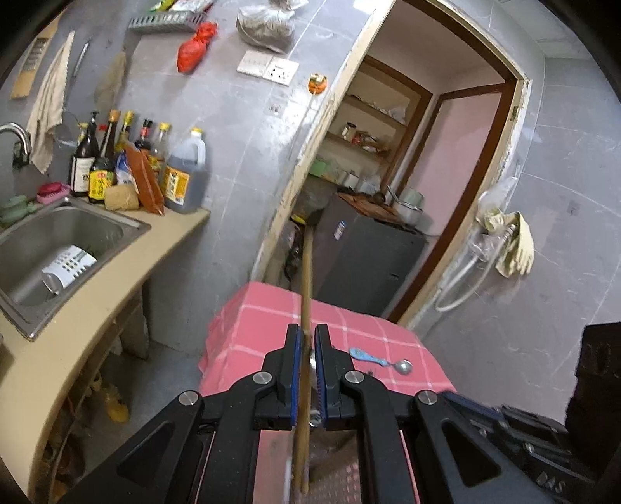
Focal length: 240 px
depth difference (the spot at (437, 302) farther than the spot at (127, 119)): 370 millimetres
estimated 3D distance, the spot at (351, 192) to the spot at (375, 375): 1682 millimetres
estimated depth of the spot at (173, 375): 896 millimetres
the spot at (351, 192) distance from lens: 1844 millimetres
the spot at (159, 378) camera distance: 846 millimetres
